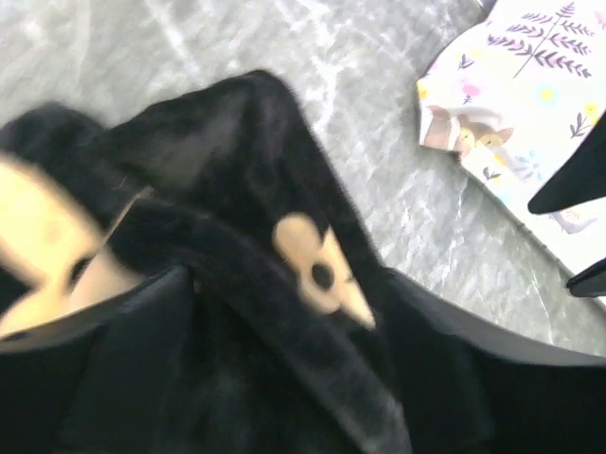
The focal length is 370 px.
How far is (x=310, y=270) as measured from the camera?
303 millimetres

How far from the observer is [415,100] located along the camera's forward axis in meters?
0.401

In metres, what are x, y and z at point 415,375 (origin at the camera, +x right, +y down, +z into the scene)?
(0.031, 0.039, 0.099)

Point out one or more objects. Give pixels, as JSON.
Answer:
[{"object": "pillowcase", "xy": [285, 313]}]

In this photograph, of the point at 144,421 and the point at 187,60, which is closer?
the point at 144,421

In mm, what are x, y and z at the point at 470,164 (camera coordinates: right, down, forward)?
(181, -70, 396)

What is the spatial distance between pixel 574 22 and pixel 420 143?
0.645 feet

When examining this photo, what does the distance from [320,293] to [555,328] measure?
32.9 centimetres

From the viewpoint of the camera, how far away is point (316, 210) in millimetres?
318

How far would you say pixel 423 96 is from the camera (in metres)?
0.383

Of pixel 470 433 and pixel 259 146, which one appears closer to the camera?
pixel 470 433

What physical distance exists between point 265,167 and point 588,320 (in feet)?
1.501

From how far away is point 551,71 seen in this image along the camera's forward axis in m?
0.364

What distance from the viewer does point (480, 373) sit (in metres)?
0.063

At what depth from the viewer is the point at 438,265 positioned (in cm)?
38.3

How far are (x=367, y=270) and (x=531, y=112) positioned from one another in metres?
0.227

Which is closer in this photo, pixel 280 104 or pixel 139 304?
pixel 139 304

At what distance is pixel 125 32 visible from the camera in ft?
0.956
